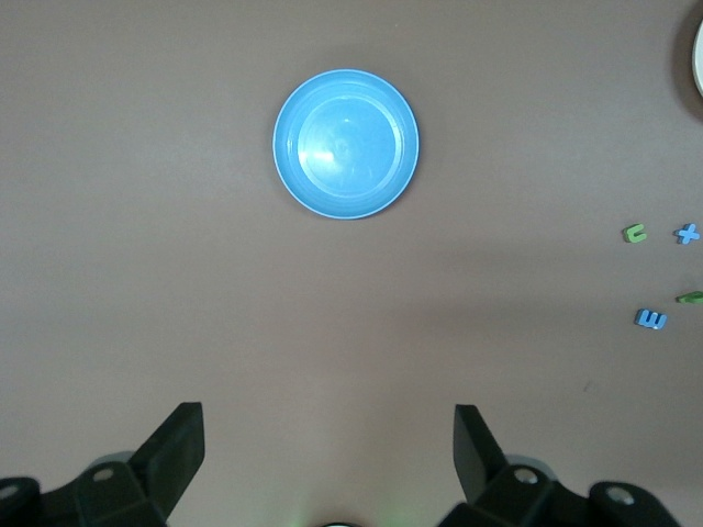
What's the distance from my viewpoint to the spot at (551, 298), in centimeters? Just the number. 63.2
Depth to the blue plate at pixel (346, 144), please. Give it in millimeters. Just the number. 598
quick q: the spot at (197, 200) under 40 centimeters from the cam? no
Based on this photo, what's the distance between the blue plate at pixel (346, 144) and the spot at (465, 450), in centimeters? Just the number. 52.0
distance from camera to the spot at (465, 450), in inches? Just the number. 5.4
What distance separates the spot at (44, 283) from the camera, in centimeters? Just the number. 64.6
